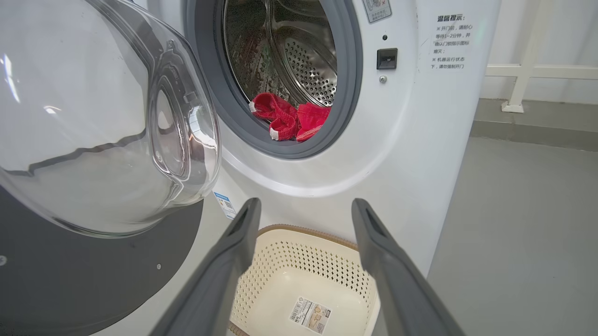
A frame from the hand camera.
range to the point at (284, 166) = 19 inches
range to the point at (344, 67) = 11 inches
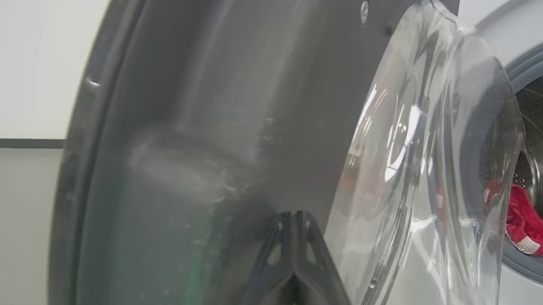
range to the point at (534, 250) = 18 inches
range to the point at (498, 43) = 16 inches
